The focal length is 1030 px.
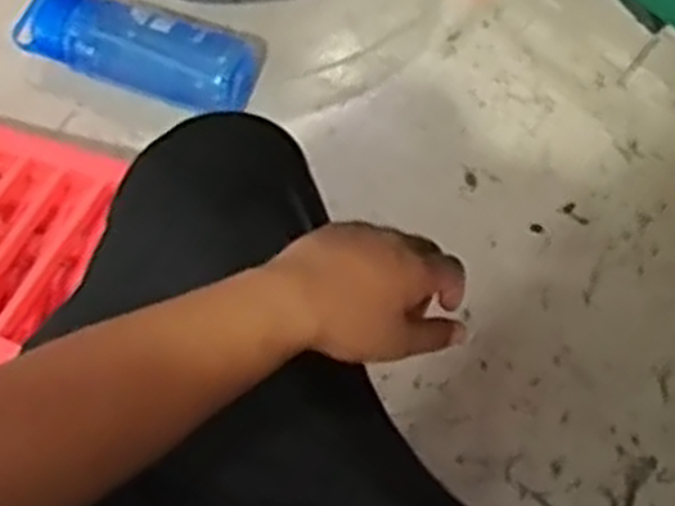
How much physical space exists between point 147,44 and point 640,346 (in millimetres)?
714

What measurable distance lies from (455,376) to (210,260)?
656mm

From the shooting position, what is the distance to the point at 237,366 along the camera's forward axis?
0.584 meters

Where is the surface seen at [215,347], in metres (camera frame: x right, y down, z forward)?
(-0.067, 0.052, 0.572)

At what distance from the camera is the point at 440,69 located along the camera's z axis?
53.70 inches

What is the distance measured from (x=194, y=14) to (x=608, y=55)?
0.548 meters

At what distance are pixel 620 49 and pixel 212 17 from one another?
0.538 m

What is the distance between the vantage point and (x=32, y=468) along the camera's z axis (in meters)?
0.510

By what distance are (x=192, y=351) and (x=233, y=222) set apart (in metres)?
0.115

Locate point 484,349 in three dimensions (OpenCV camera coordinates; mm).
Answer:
(178, 117, 1248)

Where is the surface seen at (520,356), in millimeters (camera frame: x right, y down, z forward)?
(220, 124, 1238)

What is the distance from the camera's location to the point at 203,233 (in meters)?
0.643

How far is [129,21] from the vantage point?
4.234 feet

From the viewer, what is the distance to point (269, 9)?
1.370 metres

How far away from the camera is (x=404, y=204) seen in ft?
4.353

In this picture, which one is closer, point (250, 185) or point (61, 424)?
point (61, 424)

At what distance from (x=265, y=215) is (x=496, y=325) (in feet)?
2.103

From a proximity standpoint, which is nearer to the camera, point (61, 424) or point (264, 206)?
point (61, 424)

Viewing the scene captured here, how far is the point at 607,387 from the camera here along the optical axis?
1229 millimetres

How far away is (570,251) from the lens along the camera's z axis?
1.284 metres
